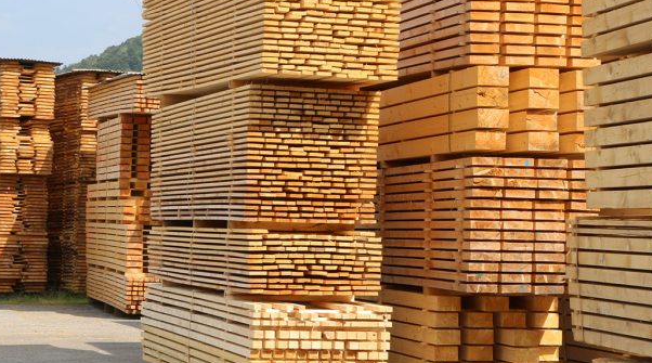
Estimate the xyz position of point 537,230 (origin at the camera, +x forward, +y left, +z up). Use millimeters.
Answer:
(11588, -1901, -438)

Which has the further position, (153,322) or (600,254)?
(153,322)

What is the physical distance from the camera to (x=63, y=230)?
25.8m

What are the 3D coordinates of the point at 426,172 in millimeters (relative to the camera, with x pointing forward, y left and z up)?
(12259, -952, 82)

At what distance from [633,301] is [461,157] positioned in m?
4.09

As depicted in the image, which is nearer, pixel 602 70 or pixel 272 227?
pixel 602 70

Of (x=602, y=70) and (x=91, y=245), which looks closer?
(x=602, y=70)

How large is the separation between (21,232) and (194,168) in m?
12.6

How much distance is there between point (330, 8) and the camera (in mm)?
11333

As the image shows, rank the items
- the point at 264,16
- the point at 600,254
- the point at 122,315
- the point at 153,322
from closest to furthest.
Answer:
1. the point at 600,254
2. the point at 264,16
3. the point at 153,322
4. the point at 122,315

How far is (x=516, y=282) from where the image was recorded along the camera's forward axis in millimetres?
11544

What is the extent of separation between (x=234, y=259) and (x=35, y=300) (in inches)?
531

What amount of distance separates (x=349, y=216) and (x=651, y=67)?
426cm

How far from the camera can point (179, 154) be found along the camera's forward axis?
13.5 metres

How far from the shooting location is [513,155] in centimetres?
1181

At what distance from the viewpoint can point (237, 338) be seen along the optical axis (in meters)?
11.5

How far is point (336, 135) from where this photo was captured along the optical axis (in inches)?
457

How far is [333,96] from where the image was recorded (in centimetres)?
1162

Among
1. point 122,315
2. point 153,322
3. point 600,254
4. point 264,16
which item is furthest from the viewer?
point 122,315

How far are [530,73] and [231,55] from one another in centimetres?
276

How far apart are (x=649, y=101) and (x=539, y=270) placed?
12.6 feet

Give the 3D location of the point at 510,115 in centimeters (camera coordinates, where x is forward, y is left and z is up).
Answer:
(1177, -169, 60)

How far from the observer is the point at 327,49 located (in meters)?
11.3
